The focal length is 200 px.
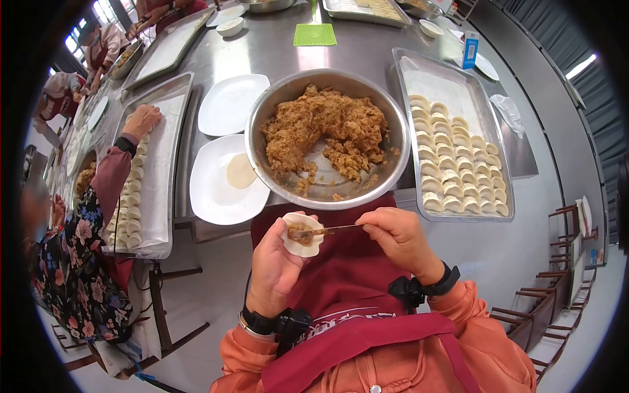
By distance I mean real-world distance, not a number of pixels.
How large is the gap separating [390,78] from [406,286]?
540mm

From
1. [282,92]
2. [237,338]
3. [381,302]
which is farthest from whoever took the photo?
[381,302]

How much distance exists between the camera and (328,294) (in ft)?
1.186

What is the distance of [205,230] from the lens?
775 mm

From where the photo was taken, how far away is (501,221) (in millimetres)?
346

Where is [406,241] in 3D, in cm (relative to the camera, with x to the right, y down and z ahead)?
(9.7, 4.5, 22.8)

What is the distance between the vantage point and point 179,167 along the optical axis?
37.9 cm

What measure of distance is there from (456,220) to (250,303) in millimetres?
391

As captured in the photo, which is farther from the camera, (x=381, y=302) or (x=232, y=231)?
(x=232, y=231)

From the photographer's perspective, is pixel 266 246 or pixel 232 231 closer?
pixel 266 246

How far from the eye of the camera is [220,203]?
13.54 inches

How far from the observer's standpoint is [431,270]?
0.238 metres

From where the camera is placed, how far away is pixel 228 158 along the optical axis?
0.365 meters

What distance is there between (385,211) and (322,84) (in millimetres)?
294

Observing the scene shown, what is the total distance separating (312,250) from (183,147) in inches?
16.36

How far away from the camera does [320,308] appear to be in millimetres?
342

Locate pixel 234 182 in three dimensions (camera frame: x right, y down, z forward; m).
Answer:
(-0.177, -0.041, 0.357)

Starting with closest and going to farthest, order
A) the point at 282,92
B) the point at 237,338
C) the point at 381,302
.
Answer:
the point at 237,338 < the point at 282,92 < the point at 381,302

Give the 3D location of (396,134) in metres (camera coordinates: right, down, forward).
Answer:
(0.128, -0.128, 0.340)

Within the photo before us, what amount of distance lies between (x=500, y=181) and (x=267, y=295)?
58.8 centimetres

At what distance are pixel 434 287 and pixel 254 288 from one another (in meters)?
0.251

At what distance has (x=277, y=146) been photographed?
0.326 meters
